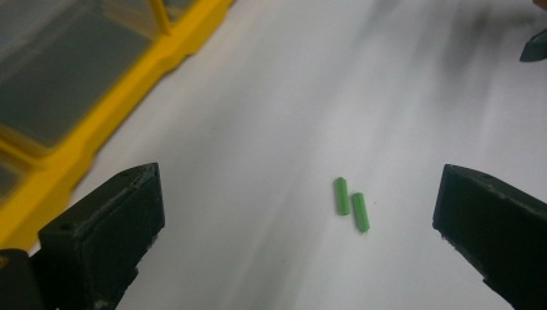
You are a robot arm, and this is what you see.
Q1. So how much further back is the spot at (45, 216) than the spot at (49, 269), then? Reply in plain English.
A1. From the camera, the spot at (45, 216) is more distant than the spot at (49, 269) by 4.2 in.

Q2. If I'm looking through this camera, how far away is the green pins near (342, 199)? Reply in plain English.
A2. The camera is separated from the green pins near (342, 199) by 7.3 in.

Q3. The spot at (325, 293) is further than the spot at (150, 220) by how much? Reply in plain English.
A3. The spot at (325, 293) is farther from the camera than the spot at (150, 220) by 3.3 in.

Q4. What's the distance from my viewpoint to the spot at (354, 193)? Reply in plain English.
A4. From the lens, the spot at (354, 193) is about 7.5 in away.

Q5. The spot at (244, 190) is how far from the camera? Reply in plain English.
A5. From the viewpoint of this photo, the spot at (244, 190) is 7.4 in away.

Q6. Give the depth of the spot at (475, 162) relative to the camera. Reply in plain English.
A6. From where the picture was taken, the spot at (475, 162) is about 8.2 in away.

